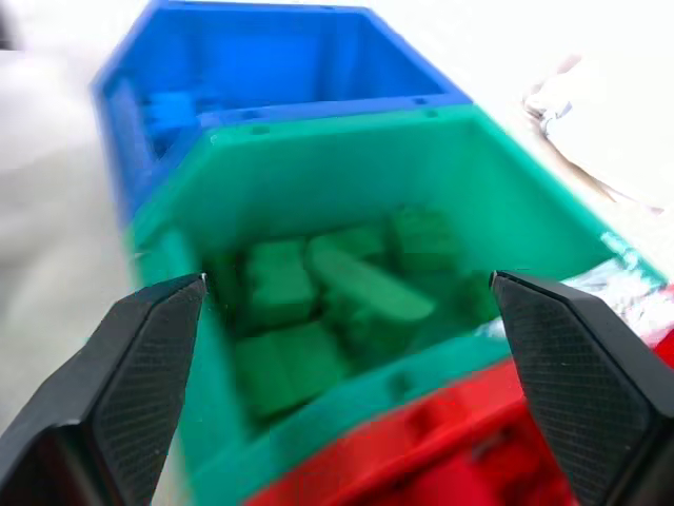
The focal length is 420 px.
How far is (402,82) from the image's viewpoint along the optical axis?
0.813 feet

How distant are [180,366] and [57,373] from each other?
0.025 m

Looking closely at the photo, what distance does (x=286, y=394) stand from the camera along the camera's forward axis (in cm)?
15.4

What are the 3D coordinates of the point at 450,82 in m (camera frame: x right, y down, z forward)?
(0.065, -0.092, 0.224)

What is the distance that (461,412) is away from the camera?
0.104m

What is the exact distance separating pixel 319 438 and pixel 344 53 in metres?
0.254

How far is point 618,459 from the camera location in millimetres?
60

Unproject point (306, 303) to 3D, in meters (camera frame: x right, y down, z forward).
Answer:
(-0.010, 0.021, 0.177)

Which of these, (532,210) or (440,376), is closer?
(440,376)

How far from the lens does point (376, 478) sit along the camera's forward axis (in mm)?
92

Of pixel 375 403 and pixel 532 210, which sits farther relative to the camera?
pixel 532 210

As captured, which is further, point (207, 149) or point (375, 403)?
point (207, 149)

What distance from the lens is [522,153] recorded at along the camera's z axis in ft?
0.634

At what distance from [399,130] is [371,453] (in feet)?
0.458

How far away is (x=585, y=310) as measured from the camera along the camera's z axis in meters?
0.070

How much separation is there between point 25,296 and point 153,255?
0.086 metres

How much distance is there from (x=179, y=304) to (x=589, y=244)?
16.2 centimetres

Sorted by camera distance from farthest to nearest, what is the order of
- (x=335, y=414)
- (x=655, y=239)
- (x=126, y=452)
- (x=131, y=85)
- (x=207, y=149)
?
(x=655, y=239), (x=131, y=85), (x=207, y=149), (x=335, y=414), (x=126, y=452)

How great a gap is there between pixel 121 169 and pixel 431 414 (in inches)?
6.44

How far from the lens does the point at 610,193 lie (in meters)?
0.362

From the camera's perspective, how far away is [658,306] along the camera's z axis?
14.7 centimetres

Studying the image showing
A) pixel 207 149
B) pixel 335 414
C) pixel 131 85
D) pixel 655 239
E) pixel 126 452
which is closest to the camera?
pixel 126 452

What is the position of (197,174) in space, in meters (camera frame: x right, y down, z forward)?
(-0.049, -0.029, 0.152)
